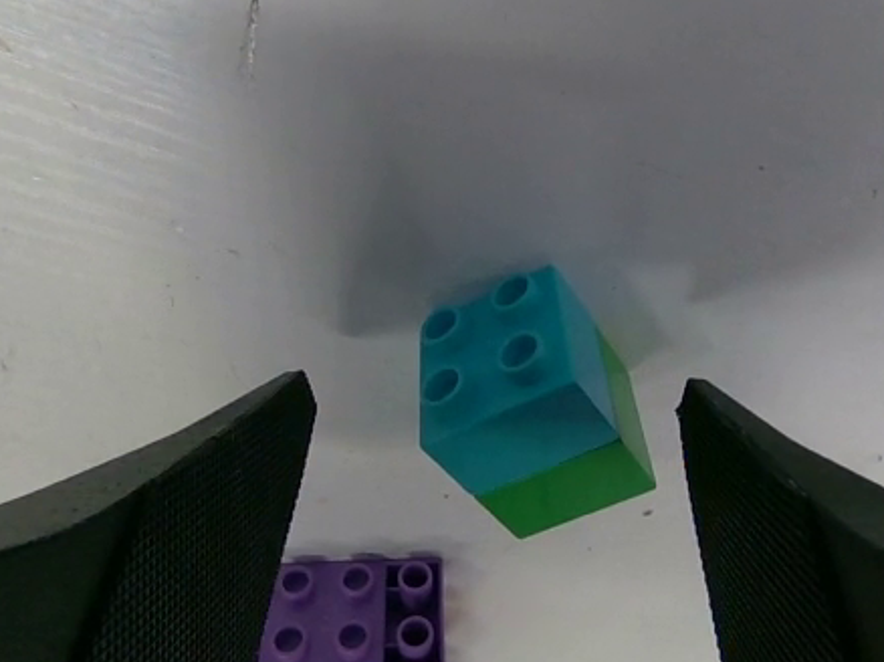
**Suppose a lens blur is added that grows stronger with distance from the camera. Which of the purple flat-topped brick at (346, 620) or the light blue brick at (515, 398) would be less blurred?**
The light blue brick

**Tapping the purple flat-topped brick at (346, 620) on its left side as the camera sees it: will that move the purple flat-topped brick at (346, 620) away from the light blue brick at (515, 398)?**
No

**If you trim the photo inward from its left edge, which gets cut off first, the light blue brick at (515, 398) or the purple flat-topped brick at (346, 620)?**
The purple flat-topped brick

